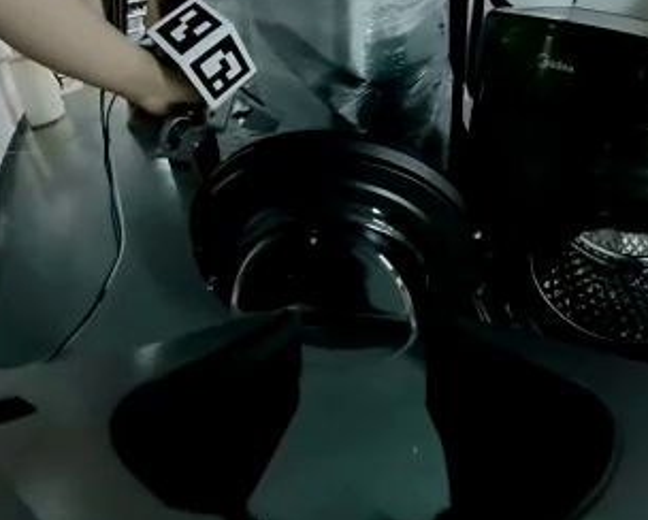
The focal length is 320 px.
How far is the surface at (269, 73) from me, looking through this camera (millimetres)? 650 mm
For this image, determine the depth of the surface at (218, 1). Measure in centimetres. 61.0 cm
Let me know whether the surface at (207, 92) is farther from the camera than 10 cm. yes
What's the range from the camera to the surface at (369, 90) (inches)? 24.3 in
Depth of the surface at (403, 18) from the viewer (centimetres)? 53.7 cm
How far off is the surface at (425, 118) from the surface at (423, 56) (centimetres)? 18.4 cm
